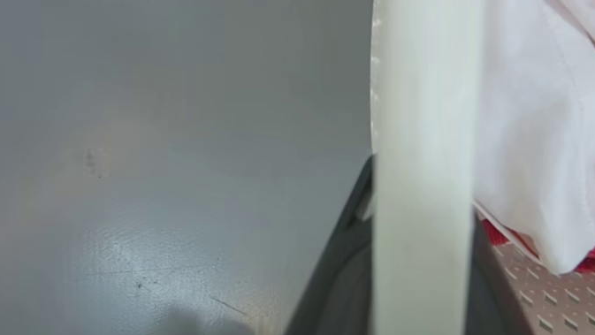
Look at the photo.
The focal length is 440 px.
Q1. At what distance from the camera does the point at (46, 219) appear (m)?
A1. 0.343

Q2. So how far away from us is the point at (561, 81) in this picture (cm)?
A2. 11.3

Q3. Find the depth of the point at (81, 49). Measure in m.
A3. 0.317

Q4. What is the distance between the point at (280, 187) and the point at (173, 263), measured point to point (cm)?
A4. 9.9

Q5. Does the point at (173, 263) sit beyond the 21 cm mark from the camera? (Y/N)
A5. Y

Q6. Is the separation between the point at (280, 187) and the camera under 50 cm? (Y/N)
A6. Y

